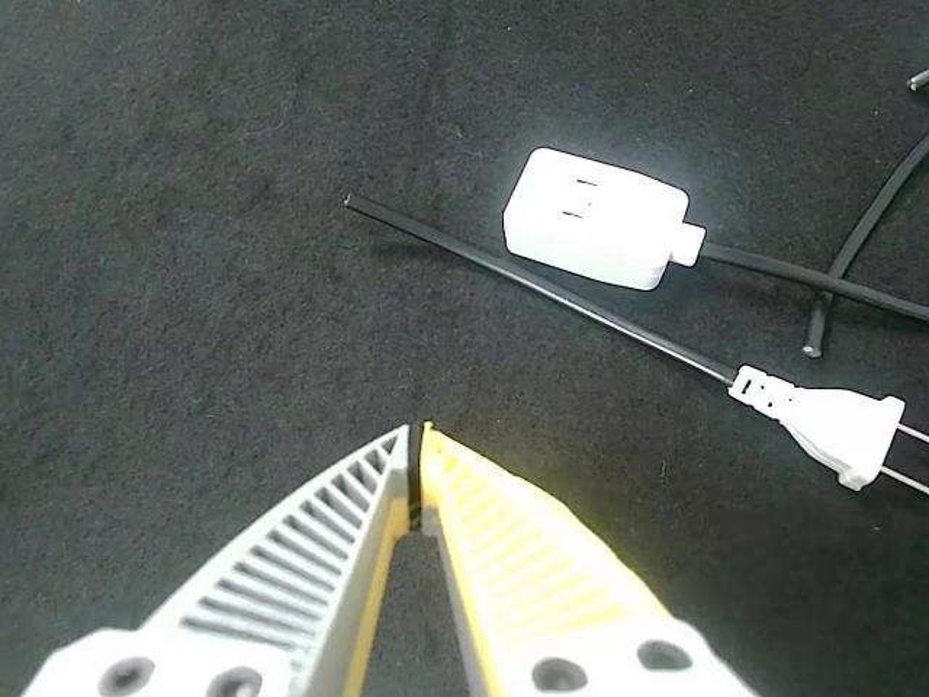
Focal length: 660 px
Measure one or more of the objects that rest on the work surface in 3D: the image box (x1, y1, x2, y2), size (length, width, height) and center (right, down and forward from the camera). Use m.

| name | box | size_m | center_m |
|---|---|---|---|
| white power plug | [504, 148, 705, 290] | [0.055, 0.030, 0.019] | [0.042, -0.036, 0.201] |

